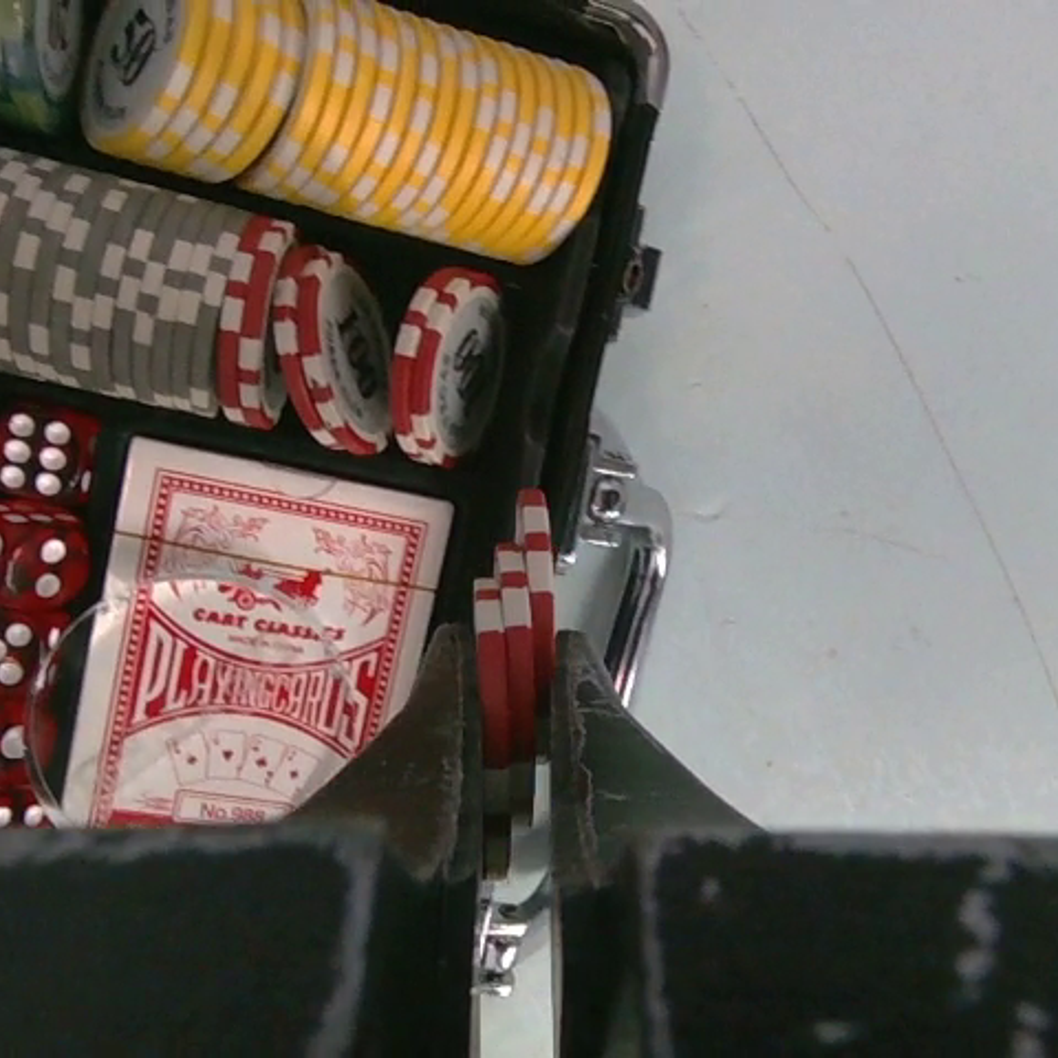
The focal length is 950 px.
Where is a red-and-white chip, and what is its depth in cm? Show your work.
Location: (329, 318)
Edge pixels: (331, 252), (331, 446)
Apparent span = 446 - 252 = 194 px
Physical span ~ 3.7 cm
Depth = focal length * physical span / apparent span = 950 * 3.7 / 194 = 18.1 cm
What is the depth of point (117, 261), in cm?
16.0
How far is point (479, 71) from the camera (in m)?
0.17
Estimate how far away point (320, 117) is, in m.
0.17
